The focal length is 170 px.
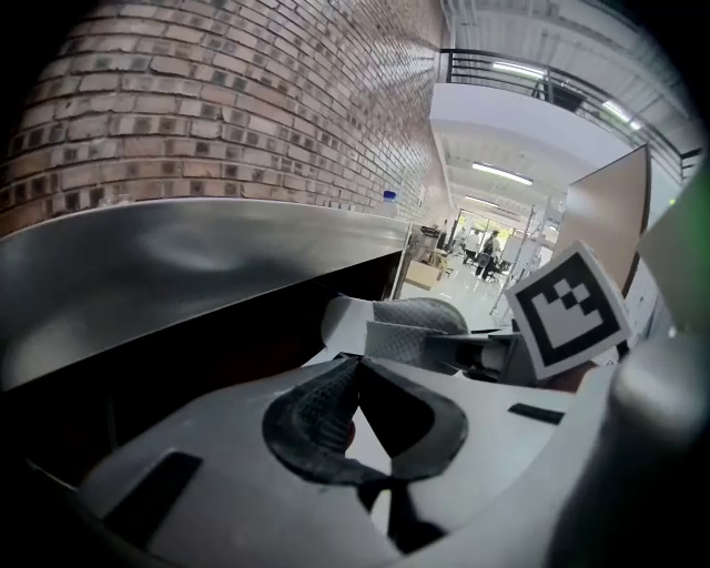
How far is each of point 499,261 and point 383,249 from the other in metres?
5.752

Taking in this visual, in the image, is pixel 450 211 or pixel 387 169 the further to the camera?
pixel 450 211

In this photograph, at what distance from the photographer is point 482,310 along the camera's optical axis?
2.635 metres

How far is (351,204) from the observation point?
39.91 inches

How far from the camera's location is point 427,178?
2.316m

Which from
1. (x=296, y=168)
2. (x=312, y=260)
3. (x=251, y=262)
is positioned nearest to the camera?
(x=251, y=262)

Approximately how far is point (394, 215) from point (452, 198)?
227.92 inches

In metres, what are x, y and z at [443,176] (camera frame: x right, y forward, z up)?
(2.067, 3.388, 2.531)

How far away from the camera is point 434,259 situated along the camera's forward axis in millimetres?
3514

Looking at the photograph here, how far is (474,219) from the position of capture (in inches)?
177.36

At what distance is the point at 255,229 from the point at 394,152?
5.178 feet

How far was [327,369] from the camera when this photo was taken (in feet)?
0.269

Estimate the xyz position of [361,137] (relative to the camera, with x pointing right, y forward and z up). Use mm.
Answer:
(21, 822, 874)

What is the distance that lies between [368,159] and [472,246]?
195.50 inches

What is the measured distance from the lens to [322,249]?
0.178 meters

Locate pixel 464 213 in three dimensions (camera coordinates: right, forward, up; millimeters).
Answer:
(3417, 4604, 2181)

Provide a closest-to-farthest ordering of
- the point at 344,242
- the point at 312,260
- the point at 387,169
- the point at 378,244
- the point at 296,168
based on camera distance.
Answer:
the point at 312,260 < the point at 344,242 < the point at 378,244 < the point at 296,168 < the point at 387,169

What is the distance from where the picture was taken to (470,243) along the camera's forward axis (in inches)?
177.95

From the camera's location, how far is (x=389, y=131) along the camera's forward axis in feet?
3.361

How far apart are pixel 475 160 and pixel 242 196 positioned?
4.637 m

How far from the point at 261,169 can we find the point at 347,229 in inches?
21.86

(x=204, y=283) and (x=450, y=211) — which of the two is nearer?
(x=204, y=283)

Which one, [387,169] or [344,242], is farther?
[387,169]
